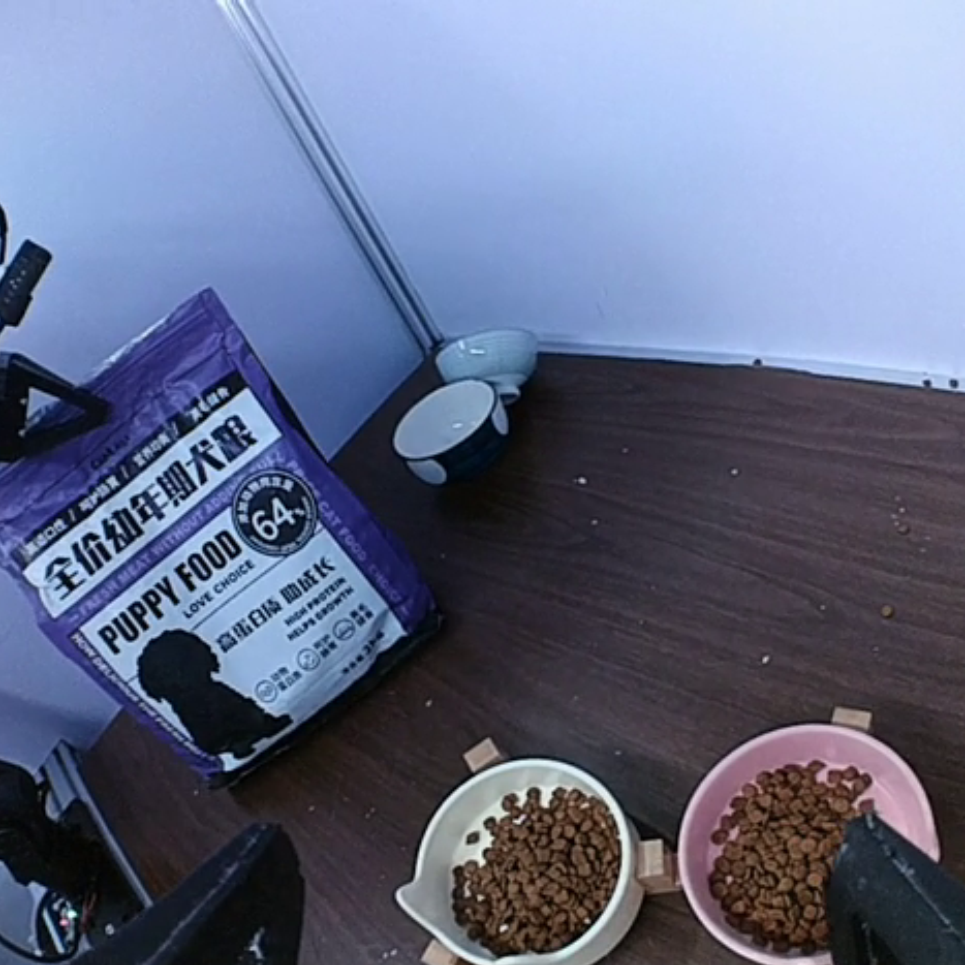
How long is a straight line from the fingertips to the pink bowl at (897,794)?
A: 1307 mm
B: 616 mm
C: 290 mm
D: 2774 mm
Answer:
C
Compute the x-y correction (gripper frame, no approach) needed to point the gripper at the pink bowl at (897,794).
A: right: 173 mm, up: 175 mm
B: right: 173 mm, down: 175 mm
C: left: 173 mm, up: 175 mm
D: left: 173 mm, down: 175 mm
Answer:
B
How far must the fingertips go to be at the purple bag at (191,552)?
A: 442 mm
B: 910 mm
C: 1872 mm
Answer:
A
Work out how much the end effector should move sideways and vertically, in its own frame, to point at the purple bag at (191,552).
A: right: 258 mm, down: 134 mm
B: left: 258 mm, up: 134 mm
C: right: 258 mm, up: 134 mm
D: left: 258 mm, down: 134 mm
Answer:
D
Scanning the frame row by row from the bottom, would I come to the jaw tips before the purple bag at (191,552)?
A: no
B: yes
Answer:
B
